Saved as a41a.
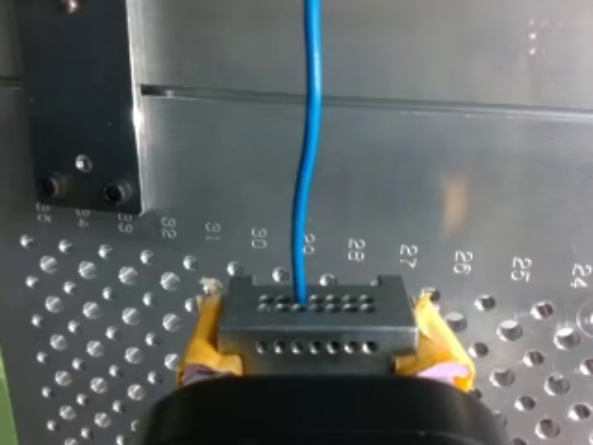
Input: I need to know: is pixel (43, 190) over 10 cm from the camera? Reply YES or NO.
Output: YES
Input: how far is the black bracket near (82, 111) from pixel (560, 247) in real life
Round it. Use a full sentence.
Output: The 3D distance between pixel (560, 247) and the black bracket near (82, 111) comes to 19 cm.
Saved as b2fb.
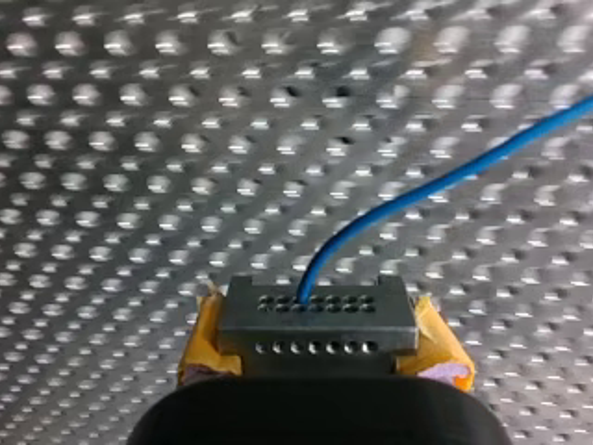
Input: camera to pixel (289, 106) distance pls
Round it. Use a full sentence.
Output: Pixel (289, 106) appears at a camera distance of 22 cm.
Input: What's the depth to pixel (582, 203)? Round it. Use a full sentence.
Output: Pixel (582, 203) lies at roughly 22 cm from the camera.
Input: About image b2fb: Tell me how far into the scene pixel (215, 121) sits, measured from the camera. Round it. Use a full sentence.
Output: Measured from the camera, pixel (215, 121) is 22 cm away.
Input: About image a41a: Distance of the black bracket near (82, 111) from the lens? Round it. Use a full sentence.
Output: The camera sees the black bracket near (82, 111) at a depth of 23 cm.
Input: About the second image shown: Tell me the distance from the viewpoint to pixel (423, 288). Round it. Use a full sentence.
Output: The depth of pixel (423, 288) is 25 cm.
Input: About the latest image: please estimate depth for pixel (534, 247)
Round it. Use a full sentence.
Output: Pixel (534, 247) sits 23 cm from the camera.
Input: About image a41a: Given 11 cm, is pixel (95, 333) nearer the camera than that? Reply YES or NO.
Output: NO
